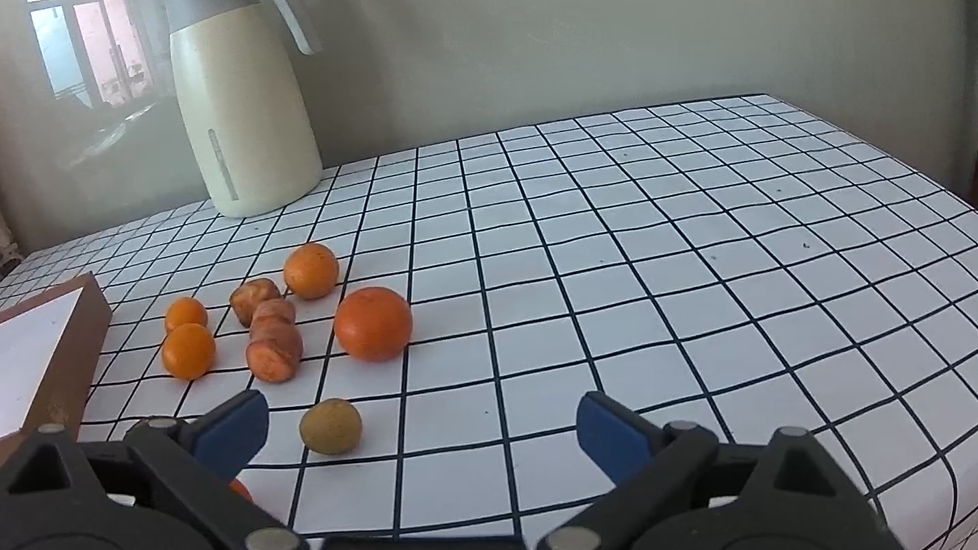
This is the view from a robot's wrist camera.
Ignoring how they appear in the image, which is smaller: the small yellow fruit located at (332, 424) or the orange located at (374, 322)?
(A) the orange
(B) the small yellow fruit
B

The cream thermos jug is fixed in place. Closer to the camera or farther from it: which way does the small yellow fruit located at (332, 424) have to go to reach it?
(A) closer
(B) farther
B

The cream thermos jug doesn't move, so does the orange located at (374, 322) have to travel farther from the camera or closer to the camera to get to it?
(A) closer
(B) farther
B

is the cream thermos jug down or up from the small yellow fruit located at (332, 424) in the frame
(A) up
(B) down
A

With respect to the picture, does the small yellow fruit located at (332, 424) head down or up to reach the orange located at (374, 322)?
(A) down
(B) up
B

